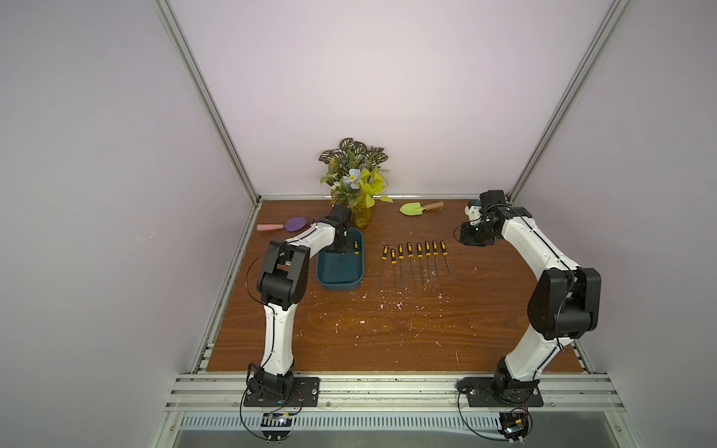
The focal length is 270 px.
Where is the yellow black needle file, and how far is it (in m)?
(386, 247), 1.051 m
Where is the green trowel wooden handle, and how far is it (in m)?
(415, 208), 1.190 m
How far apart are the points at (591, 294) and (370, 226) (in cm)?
77.0
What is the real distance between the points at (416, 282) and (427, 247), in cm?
15.4
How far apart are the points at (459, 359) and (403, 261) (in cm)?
36.4
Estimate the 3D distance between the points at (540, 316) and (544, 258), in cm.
10.9
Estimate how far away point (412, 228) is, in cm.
113.5
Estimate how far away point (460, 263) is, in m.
1.024
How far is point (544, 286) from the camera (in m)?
0.490
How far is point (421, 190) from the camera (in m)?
1.293
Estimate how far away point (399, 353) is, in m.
0.820
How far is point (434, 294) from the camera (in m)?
0.941
